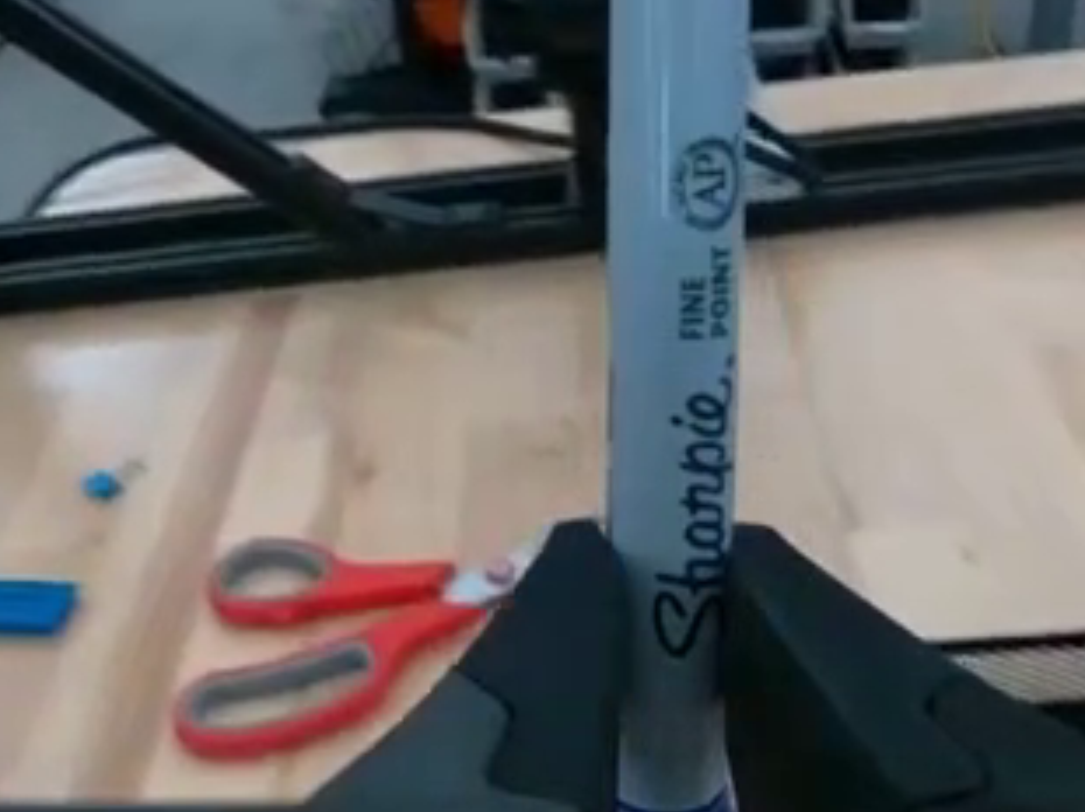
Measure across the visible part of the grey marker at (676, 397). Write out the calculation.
Actual size ≈ 1.1 cm
Edges: (607, 396), (736, 398)
Apparent size = √((736 - 607)² + (398 - 396)²) = 129 px
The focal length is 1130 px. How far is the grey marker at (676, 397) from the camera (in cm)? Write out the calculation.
Depth = focal length · actual size / apparent size = 1130 · 1.1 / 129 = 9.6 cm
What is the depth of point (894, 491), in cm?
41.2
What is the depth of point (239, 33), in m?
3.343
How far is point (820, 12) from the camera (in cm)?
207.7
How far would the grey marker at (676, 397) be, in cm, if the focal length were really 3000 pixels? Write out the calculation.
Depth = focal length · actual size / apparent size = 3000 · 1.1 / 129 = 25.6 cm
